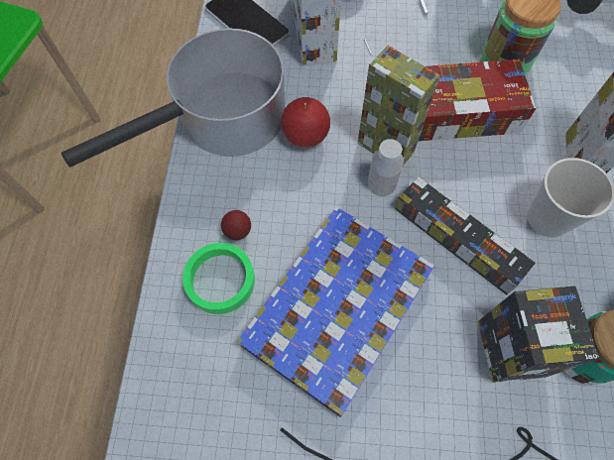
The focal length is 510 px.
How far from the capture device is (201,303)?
665 mm

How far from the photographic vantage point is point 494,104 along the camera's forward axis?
0.746 meters

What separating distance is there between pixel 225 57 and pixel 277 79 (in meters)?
0.094

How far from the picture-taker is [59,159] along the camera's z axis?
5.720 ft

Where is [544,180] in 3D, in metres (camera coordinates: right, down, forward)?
(0.307, -0.064, 0.662)

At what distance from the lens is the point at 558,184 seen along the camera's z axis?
716 millimetres

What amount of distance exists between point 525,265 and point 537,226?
0.265 ft

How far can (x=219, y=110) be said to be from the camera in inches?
32.20

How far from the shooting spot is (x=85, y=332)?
58.85 inches

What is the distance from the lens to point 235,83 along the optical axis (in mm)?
840

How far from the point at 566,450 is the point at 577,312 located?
190 mm

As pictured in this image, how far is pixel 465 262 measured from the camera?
70.7cm

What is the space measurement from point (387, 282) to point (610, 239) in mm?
334

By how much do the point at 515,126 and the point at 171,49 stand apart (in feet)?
5.023

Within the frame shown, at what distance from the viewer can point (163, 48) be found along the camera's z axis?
1.946 metres

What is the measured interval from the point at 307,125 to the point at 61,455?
118.5cm

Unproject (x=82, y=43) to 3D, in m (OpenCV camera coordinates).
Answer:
(-0.868, -0.725, 1.959)

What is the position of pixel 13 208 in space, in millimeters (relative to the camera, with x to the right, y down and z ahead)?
(-969, -71, 1666)
